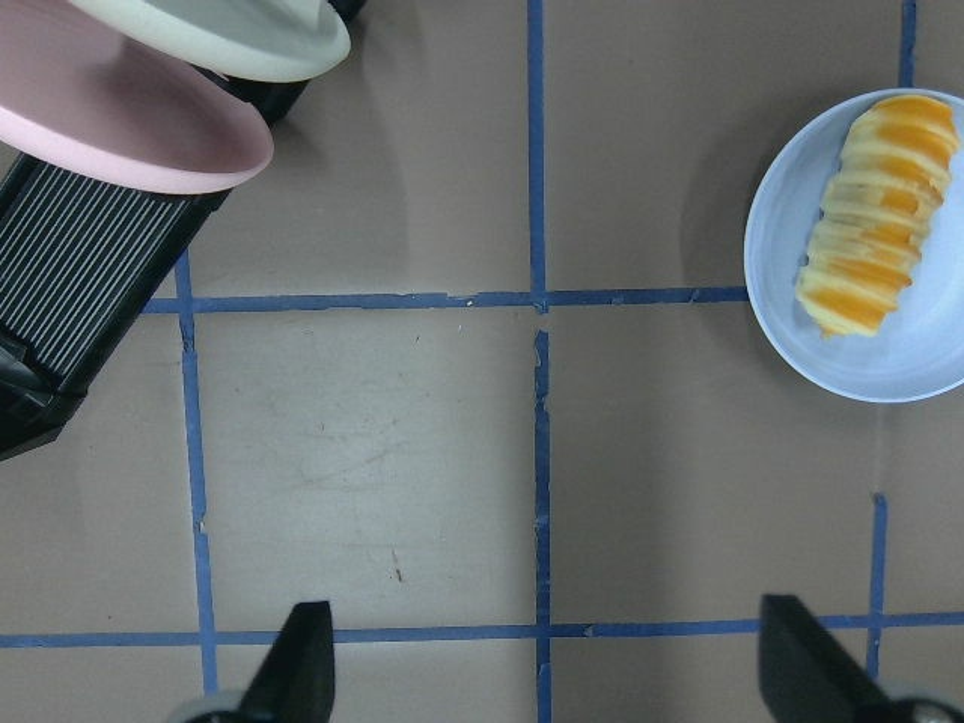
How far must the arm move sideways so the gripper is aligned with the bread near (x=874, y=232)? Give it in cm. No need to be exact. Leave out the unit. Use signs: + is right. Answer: 22
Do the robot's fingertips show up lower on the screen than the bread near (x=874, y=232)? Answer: yes
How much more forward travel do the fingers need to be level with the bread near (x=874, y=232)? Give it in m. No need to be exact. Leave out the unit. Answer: 0.28
